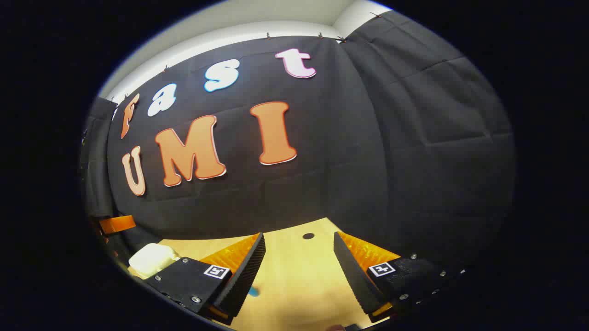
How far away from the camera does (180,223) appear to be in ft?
1.890

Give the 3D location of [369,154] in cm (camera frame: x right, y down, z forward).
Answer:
(35.9, -8.2, 64.9)

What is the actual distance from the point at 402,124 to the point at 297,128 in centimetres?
48.9

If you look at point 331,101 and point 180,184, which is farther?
point 331,101

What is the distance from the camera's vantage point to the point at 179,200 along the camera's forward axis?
1.817 feet

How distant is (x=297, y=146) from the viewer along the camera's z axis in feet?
2.173

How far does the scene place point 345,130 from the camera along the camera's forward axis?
673 mm

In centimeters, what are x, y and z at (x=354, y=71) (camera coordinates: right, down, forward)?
(31.9, -60.5, 58.7)

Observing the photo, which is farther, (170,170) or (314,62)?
(314,62)

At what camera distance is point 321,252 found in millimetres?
449

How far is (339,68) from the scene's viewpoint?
0.609 meters

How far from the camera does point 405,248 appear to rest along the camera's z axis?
1.821ft

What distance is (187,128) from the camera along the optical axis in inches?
19.77

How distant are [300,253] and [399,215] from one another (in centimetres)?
53.8

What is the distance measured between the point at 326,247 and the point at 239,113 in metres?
0.706

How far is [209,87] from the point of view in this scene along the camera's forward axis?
49.7cm

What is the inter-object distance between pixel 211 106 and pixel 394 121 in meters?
0.826

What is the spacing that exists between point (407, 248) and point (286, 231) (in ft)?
2.352

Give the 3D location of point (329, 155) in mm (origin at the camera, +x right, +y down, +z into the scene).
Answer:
(168, -81, 716)

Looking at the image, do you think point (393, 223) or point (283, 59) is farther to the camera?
point (393, 223)

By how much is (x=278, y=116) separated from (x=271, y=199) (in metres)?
0.434
